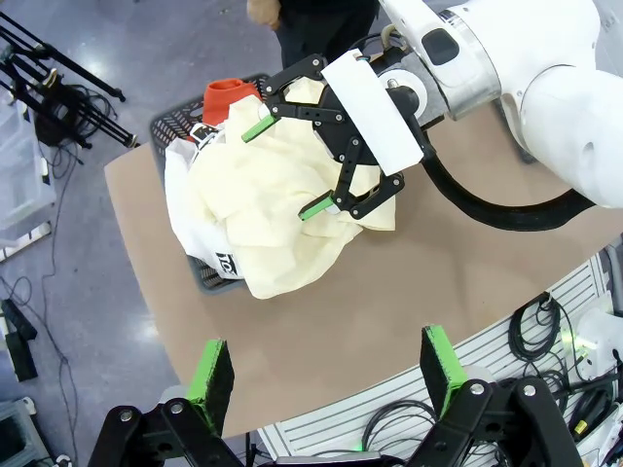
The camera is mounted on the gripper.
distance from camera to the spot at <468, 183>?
Roughly 64cm
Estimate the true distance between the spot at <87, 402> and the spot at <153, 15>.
Roughly 214cm
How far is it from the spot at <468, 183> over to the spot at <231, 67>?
Roughly 135cm
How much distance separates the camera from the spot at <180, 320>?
Roughly 61cm
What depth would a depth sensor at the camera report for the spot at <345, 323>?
Roughly 62cm
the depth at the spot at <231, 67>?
Roughly 155cm
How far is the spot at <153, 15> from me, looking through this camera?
Roughly 158cm
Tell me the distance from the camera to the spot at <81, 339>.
Roughly 145cm
